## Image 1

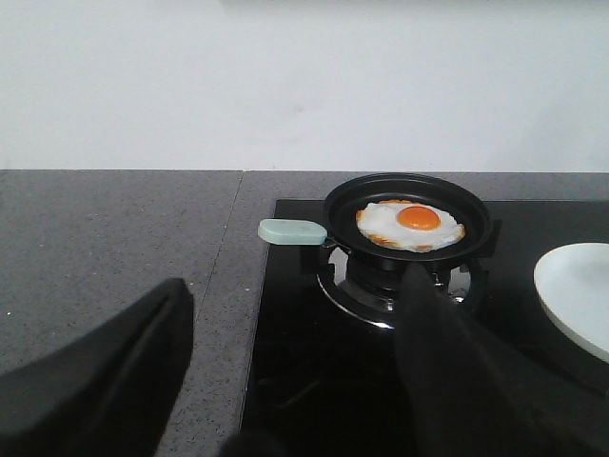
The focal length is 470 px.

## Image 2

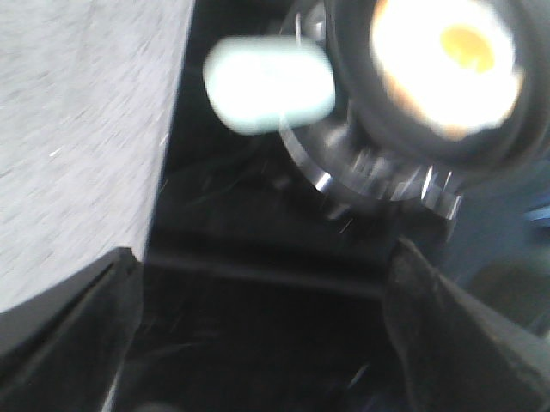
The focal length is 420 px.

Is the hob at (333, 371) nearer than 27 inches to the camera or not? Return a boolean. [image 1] true
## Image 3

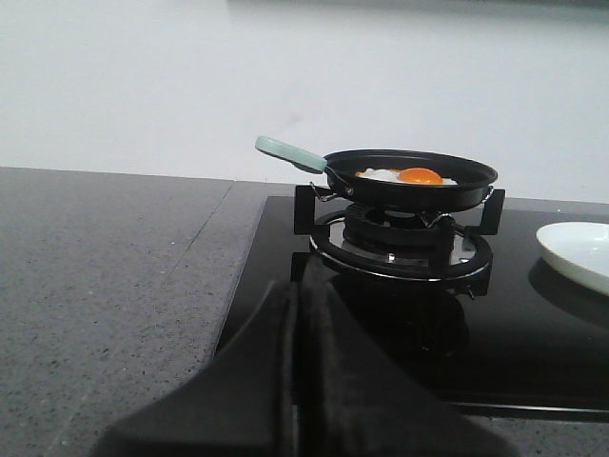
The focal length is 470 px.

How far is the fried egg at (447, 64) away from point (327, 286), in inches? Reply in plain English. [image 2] I get 6.4 inches.
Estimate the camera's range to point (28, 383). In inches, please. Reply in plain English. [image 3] Roughly 10.3 inches.
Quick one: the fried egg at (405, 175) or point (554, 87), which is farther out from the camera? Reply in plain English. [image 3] Point (554, 87) is further away.
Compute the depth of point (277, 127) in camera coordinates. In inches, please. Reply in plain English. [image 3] About 28.4 inches.
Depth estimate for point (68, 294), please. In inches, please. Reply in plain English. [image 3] 14.1 inches.
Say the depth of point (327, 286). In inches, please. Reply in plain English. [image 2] I'd say 11.2 inches.
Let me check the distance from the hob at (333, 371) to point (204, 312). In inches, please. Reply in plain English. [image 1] It's about 6.0 inches.
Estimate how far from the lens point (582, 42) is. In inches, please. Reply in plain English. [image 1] 25.6 inches or so.
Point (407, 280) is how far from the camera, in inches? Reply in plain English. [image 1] About 5.1 inches from the camera.
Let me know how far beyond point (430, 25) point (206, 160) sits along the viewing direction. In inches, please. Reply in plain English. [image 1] 4.5 inches farther.
